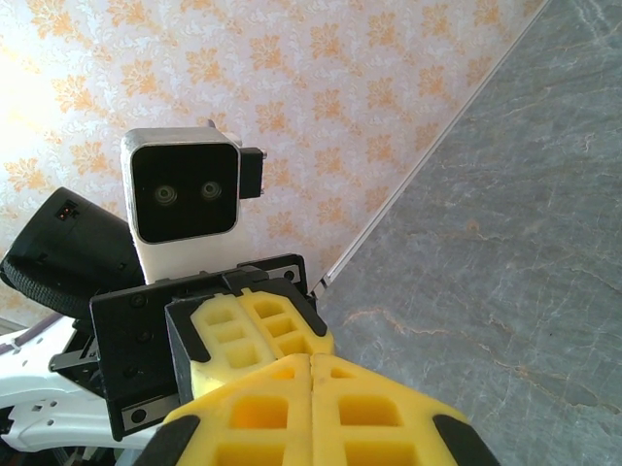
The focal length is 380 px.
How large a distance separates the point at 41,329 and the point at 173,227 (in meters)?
0.24

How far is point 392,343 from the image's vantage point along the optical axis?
1.491ft

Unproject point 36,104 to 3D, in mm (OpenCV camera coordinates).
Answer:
(-389, -175, 525)

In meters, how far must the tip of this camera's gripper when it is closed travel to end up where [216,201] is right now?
0.09

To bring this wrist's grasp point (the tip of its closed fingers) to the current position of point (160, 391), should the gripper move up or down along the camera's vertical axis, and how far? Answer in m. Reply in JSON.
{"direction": "down", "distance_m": 0.036}

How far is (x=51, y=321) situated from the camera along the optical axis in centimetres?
31.0

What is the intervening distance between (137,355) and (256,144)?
0.51 meters

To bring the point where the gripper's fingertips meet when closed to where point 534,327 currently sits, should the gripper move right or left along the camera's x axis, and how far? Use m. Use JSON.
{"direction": "right", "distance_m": 0.192}

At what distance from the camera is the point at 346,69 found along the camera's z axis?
61.0 centimetres

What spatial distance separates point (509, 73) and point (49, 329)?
629mm

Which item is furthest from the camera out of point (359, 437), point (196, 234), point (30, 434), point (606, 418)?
point (30, 434)

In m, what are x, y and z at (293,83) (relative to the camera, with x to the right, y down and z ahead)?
(-0.033, -0.233, 0.600)

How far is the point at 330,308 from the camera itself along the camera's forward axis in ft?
1.95

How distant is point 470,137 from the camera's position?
538mm

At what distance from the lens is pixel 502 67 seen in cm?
56.2

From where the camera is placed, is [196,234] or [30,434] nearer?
[196,234]

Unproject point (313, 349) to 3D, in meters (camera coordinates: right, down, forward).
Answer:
(-0.001, 0.041, 0.129)

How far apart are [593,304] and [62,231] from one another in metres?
0.38

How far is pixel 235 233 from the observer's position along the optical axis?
18.1cm

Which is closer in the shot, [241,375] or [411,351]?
[241,375]

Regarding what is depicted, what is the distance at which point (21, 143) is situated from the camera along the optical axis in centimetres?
53.8

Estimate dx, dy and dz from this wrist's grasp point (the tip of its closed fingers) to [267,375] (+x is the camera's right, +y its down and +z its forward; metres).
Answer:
(-0.010, -0.005, -0.015)

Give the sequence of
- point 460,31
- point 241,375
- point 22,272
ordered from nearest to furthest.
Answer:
point 241,375 < point 22,272 < point 460,31

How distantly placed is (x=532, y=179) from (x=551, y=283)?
13.3 centimetres

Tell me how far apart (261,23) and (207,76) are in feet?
0.36

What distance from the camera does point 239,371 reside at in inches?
4.59

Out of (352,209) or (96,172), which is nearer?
(96,172)
